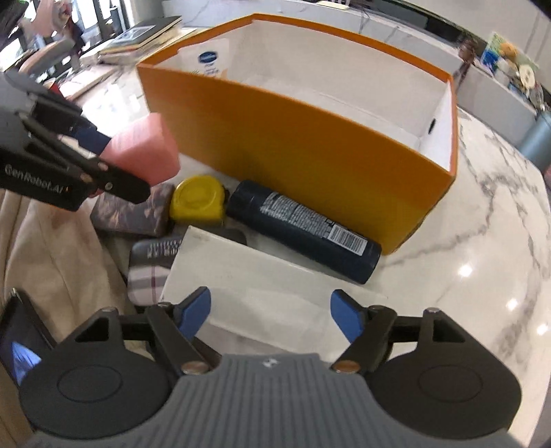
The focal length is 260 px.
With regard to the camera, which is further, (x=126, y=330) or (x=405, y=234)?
(x=405, y=234)

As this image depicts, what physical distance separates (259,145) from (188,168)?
0.361 feet

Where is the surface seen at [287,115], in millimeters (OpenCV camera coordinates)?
(11, -77, 158)

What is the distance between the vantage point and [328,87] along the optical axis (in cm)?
32.6

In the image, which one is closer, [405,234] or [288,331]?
[288,331]

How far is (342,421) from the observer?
0.124 feet

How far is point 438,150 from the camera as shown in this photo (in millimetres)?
186

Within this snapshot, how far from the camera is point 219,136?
0.213 m

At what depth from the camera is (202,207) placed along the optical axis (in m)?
0.219

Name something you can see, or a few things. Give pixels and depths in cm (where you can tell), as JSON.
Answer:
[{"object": "dark blue spray can", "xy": [303, 227], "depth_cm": 20.0}, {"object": "patterned case", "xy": [133, 215], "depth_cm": 21.1}, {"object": "yellow tape measure", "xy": [198, 198], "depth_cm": 22.4}, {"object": "plaid pouch", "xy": [148, 279], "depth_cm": 18.6}, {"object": "box", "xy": [310, 145], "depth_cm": 16.8}, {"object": "clear flat case", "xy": [262, 279]}]

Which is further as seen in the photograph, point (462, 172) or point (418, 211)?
point (462, 172)

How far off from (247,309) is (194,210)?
10.8 centimetres

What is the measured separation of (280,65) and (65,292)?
1.273 ft

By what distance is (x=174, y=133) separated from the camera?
250 millimetres

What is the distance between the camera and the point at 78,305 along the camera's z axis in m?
0.132

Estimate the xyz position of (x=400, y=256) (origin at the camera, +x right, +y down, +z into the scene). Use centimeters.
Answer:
(12.2, 2.2, 22.3)

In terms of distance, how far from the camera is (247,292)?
154 mm

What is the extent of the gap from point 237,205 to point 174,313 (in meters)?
0.133
